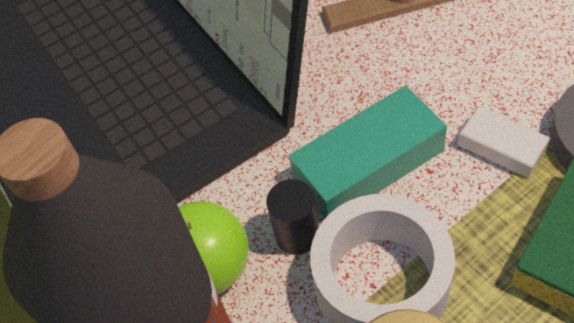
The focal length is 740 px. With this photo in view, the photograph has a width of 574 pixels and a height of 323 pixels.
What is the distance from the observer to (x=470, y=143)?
63.2 centimetres

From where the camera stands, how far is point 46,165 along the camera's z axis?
292 millimetres

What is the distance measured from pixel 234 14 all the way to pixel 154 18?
0.430ft

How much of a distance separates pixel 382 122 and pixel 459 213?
0.10 m

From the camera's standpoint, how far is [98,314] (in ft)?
1.10

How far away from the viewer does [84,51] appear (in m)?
0.74

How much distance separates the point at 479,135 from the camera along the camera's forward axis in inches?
24.67

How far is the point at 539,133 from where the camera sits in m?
0.62

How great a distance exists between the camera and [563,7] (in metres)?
0.72

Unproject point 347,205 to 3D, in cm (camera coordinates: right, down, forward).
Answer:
(4.6, 3.4, 57.0)

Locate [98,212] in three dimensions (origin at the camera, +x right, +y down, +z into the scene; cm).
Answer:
(-8.0, 2.2, 32.0)

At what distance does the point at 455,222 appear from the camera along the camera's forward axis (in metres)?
0.61

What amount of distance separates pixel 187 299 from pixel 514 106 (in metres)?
0.40

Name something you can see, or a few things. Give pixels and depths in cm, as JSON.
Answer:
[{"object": "block", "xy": [503, 141], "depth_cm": 62.1}, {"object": "bottle", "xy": [109, 263], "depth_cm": 32.8}]
